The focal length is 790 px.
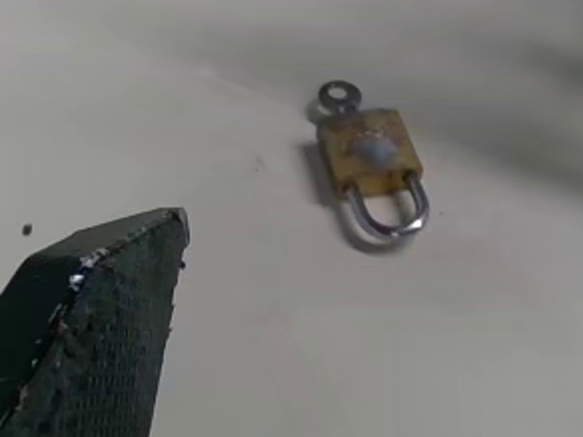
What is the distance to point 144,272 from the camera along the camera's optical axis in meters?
0.090

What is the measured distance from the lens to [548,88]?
225 millimetres

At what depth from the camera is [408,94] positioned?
0.223 meters

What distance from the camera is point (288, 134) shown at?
0.699 feet

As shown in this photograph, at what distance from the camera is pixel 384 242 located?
0.192m

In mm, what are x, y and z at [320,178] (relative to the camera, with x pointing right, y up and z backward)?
(8, 10, -204)

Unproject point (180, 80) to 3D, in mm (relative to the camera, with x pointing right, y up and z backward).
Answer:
(-31, 39, -226)

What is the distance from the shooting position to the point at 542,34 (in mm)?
240

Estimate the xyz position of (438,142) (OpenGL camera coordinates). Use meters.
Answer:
(0.040, 0.021, -0.212)

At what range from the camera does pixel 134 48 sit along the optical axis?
9.21 inches

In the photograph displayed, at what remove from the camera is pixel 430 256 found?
189 mm

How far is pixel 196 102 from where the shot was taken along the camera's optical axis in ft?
0.722
